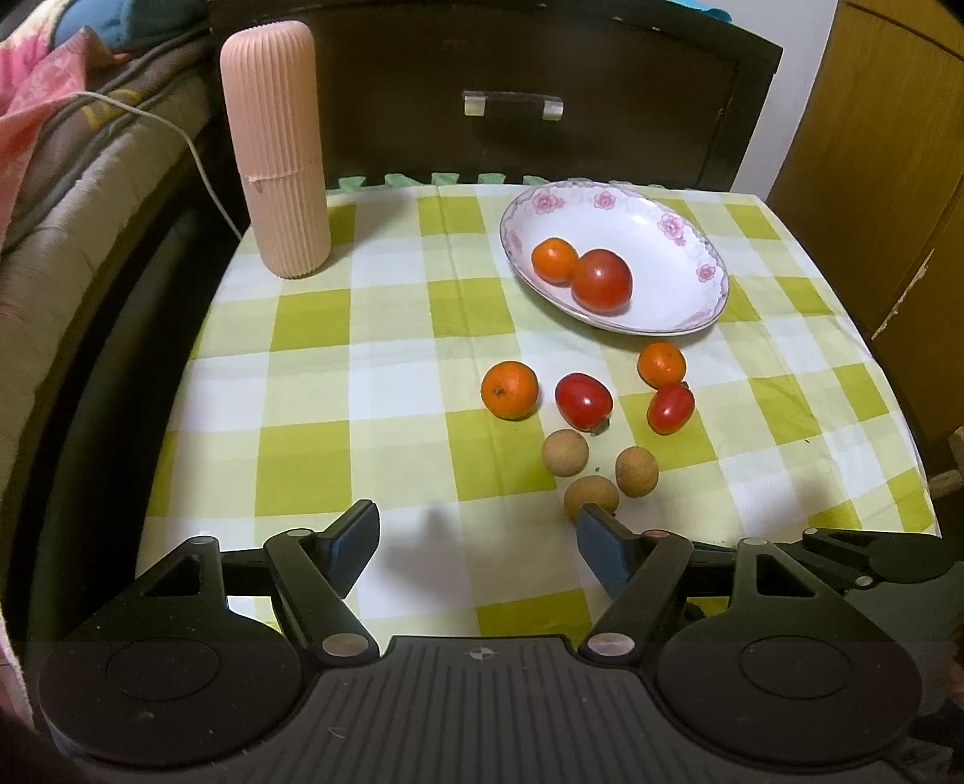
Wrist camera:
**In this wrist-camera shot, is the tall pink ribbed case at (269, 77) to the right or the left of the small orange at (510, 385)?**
left

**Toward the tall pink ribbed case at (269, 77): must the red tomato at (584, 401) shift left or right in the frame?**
left

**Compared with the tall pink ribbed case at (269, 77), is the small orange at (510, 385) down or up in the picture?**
down

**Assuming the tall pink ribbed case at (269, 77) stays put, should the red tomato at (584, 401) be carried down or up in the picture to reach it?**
up

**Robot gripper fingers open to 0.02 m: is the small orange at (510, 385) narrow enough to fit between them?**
No.

